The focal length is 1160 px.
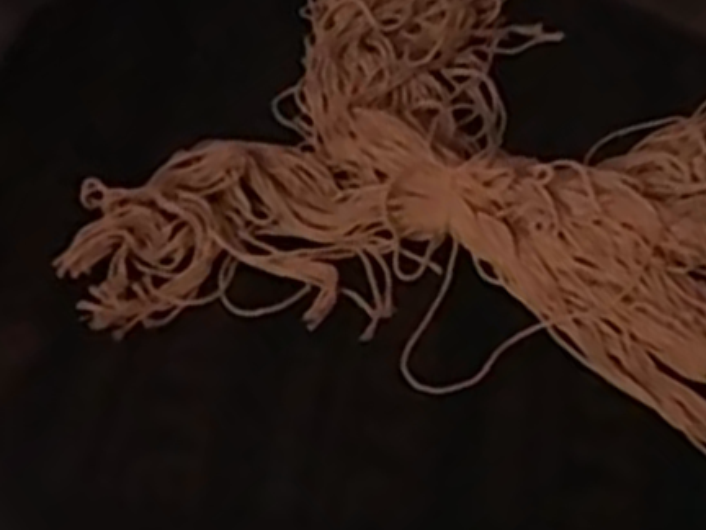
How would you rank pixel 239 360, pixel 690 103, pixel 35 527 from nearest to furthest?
pixel 35 527
pixel 239 360
pixel 690 103

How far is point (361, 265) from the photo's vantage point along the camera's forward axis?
1.656ft

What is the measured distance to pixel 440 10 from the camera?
586mm

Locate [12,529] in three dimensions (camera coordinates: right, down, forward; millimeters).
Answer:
(-123, 95, 423)

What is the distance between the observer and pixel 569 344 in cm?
47.1

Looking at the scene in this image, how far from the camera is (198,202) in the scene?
50.5cm

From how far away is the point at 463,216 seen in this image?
1.623 feet

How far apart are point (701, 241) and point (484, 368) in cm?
11.5

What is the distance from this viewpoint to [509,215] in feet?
1.608

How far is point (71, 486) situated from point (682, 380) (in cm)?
24.0

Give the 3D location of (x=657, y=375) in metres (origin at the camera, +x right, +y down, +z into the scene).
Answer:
(0.121, 0.044, 0.452)

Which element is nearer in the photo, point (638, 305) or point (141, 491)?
point (141, 491)

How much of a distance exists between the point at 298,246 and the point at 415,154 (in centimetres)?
6.4

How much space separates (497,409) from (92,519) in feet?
0.514

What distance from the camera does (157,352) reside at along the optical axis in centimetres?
47.1

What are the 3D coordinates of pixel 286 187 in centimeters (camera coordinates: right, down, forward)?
(-3.0, -3.5, 52.8)

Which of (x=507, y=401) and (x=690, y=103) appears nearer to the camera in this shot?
(x=507, y=401)

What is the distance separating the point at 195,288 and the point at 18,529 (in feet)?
0.408

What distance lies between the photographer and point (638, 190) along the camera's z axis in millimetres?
503

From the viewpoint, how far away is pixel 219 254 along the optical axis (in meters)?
0.501

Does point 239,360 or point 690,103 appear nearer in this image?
point 239,360

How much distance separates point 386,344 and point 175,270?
9.8cm

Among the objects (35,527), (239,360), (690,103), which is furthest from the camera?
(690,103)
